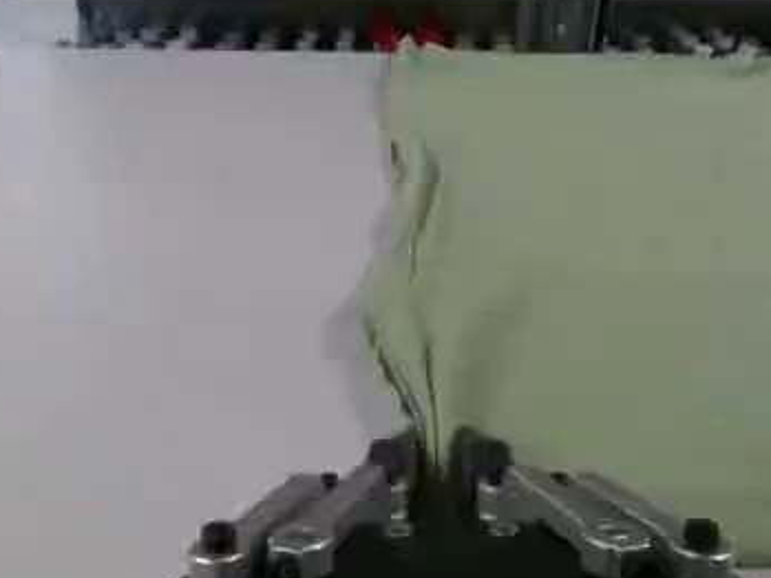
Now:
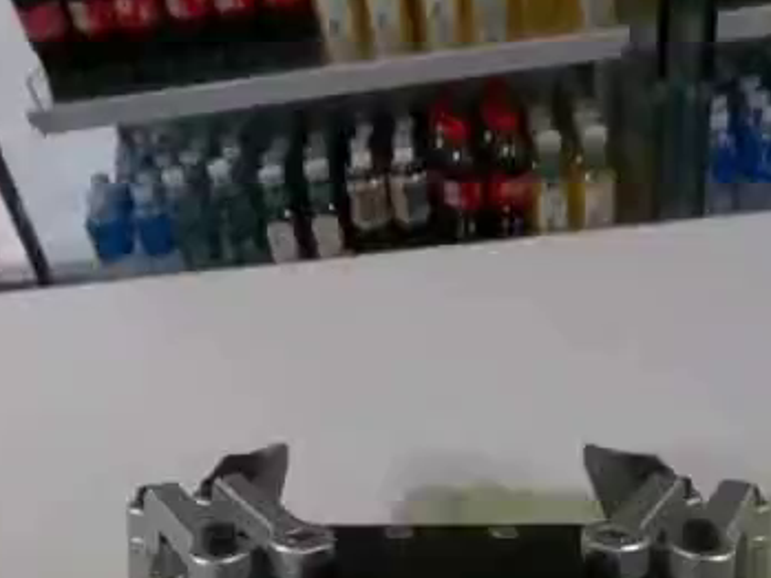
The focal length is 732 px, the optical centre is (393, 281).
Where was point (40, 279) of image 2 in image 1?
hidden
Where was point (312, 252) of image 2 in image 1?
hidden
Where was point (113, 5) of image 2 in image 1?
out of view
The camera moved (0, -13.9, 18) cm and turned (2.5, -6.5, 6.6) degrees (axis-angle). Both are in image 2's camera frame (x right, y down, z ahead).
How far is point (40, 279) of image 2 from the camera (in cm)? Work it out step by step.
In image 1: hidden, so can't triangulate
Depth ≈ 112.6 cm
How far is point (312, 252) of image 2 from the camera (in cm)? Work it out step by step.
In image 1: hidden, so can't triangulate
Depth ≈ 121.6 cm
